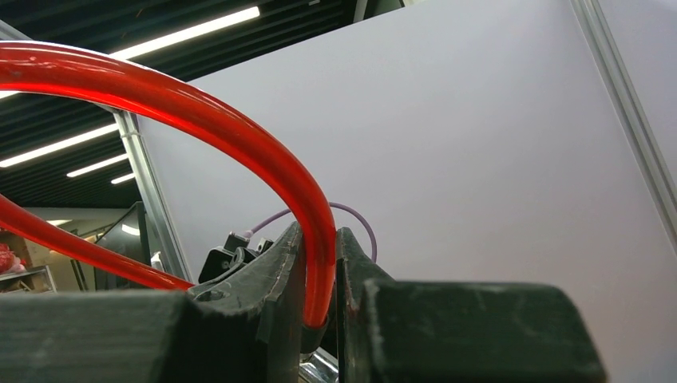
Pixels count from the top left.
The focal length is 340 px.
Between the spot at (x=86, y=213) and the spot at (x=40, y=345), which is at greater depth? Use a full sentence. Ranking the spot at (x=86, y=213) and the spot at (x=40, y=345) by depth, the farther comes out as the spot at (x=86, y=213).
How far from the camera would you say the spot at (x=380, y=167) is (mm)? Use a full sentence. The image puts the spot at (x=380, y=167) at a depth of 725mm.
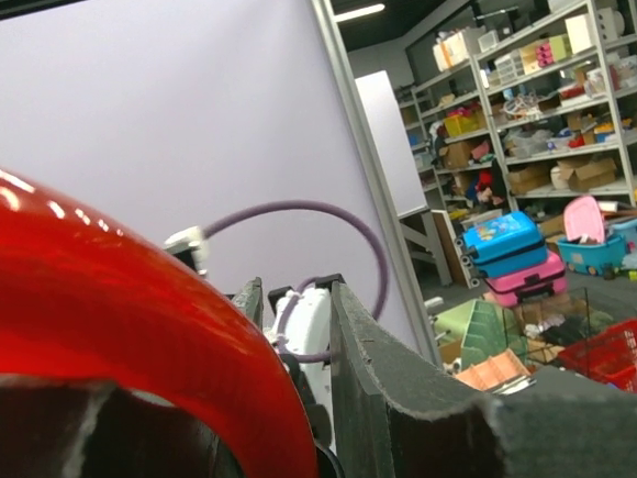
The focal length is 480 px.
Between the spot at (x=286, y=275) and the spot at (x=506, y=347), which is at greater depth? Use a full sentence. Ranking the spot at (x=286, y=275) and the spot at (x=506, y=347) by depth, the farther comes out as the spot at (x=506, y=347).
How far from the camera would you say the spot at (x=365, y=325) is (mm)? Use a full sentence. The image puts the spot at (x=365, y=325) at a depth of 110mm.
